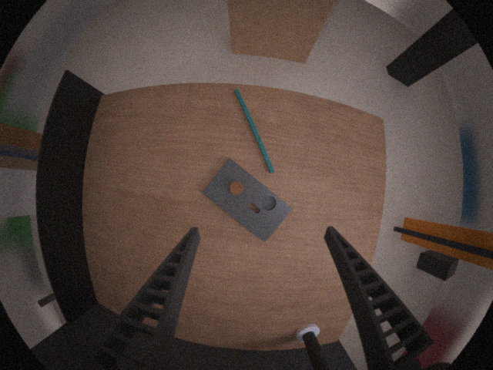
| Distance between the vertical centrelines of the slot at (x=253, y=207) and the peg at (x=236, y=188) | 0.065 metres |
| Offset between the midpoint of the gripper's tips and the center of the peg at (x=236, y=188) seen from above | 0.044 metres |
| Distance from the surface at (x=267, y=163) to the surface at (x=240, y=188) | 0.096 metres |
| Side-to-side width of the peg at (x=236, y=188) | 0.030 metres |
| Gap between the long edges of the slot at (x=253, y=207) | 0.014 metres |
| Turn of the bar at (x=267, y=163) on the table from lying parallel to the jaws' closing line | 68° |
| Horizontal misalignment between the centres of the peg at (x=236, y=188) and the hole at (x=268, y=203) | 0.087 metres |
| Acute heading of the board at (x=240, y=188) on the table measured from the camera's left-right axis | 39° |
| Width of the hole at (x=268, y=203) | 0.037 metres |
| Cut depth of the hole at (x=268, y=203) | 0.014 metres |
